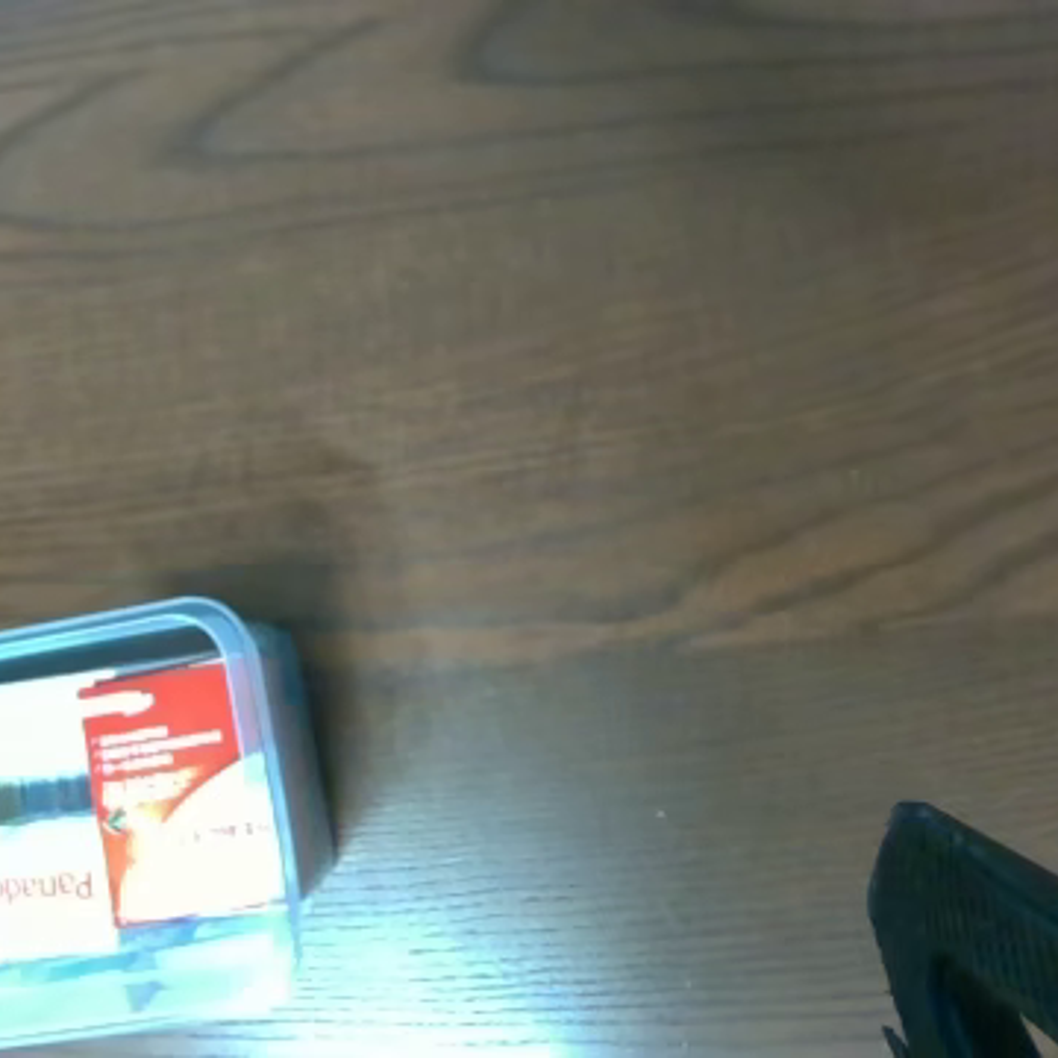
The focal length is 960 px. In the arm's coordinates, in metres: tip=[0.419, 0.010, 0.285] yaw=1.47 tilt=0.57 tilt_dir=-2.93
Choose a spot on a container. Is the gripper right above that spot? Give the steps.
Container: at (183, 968)
Where the gripper would land: (540, 691)
Gap right in the image ≈ -0.128 m
Gap up in the image ≈ -0.100 m
Image right, in the arm's axes = (cos(yaw), sin(yaw)) = (cos(1.47), sin(1.47)) = (0.101, 0.995)
Image up, in the arm's axes = (-sin(yaw), cos(yaw)) = (-0.995, 0.101)
Move = gap right · image right + gap up · image up = -0.128 · (0.101, 0.995) + (-0.100) · (-0.995, 0.101) = (0.087, -0.137) m
New position = tip + move = (0.419, 0.010) + (0.087, -0.137) = (0.506, -0.127) m
Length of the move = √(0.087² + (-0.137)²) = 0.162 m
Lined up (within 0.02 m)? 0.162 ≥ 0.02, so no
